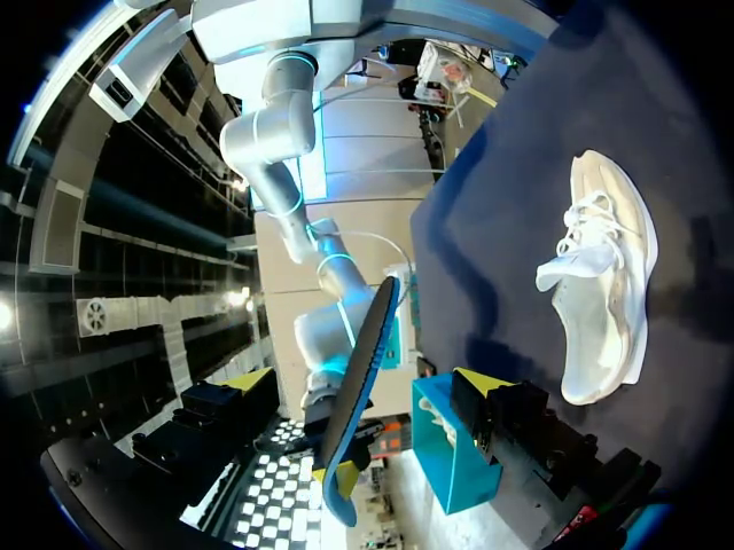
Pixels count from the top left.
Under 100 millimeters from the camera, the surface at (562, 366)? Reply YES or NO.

NO

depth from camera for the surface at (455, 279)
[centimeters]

around 68.9 centimeters

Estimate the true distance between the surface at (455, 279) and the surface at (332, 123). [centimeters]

around 229.7 centimeters

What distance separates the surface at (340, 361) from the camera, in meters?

around 0.421 meters

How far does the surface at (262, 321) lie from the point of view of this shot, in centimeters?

around 664.2 centimeters

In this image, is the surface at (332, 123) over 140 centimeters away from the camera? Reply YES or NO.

YES

